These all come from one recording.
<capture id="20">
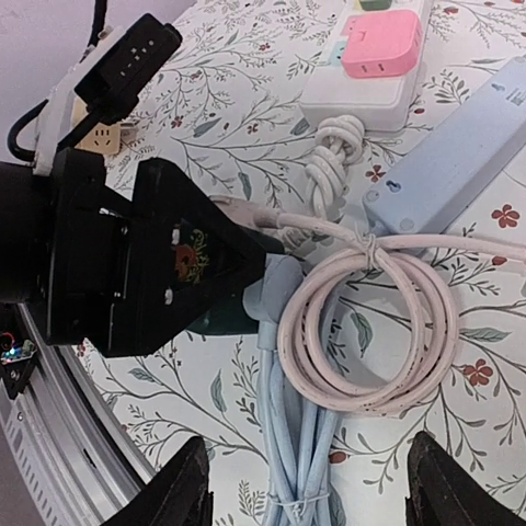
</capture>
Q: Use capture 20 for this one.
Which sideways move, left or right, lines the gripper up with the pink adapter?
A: right
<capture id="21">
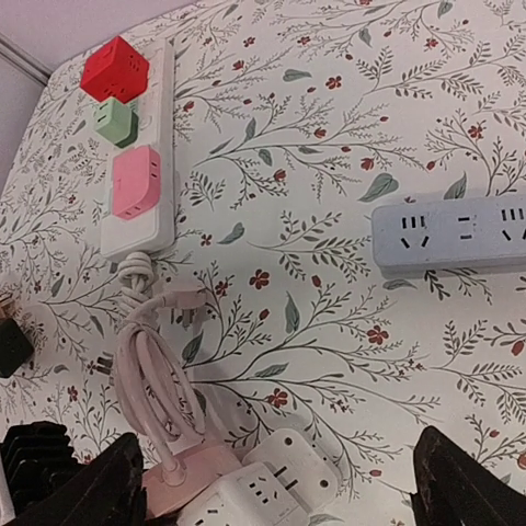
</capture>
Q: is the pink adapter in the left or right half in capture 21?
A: left
